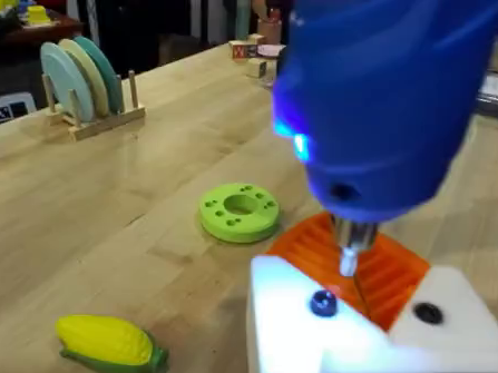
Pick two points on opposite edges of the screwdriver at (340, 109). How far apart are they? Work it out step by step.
Physical size ≈ 4.4 cm
Edges: (273, 87), (458, 149)
Apparent size = √((458 - 273)² + (149 - 87)²) = 195 px
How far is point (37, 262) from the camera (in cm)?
39.1
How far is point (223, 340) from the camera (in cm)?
33.4
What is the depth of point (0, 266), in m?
0.384
